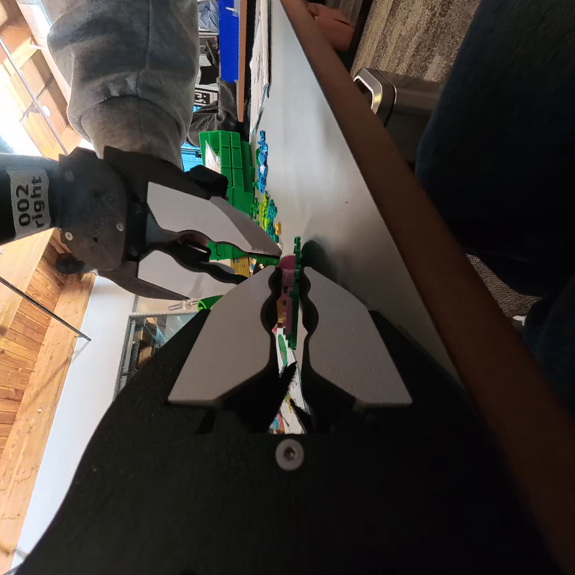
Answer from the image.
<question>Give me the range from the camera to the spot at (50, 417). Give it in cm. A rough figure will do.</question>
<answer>313 cm</answer>
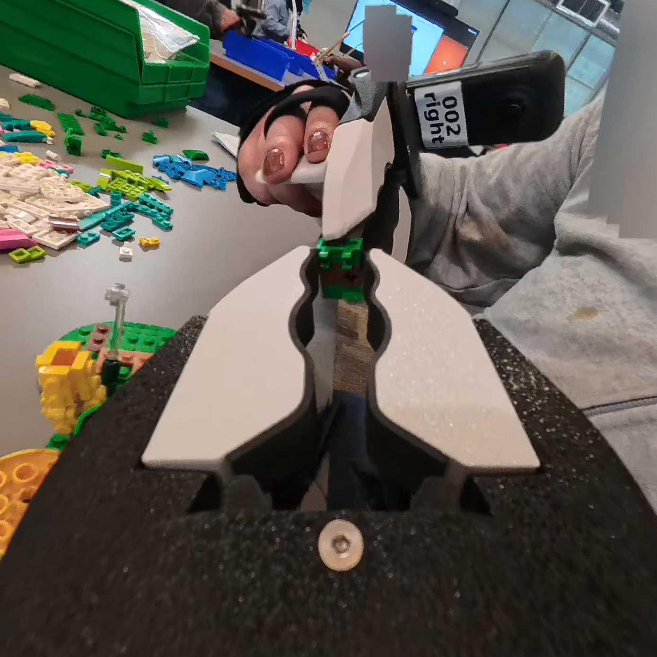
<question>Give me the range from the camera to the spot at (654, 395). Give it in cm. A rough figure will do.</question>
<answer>18 cm</answer>
